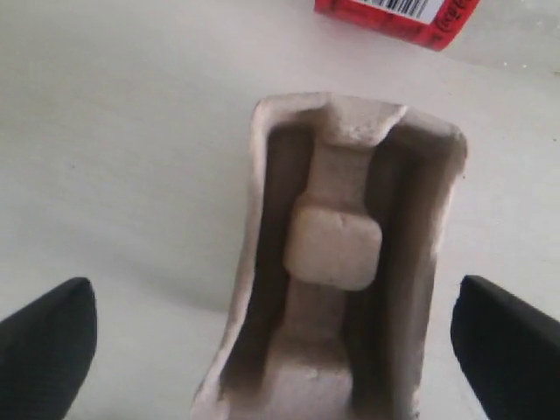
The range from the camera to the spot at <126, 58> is 176 mm.
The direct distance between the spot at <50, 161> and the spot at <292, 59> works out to 106 mm.
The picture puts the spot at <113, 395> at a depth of 173 mm.
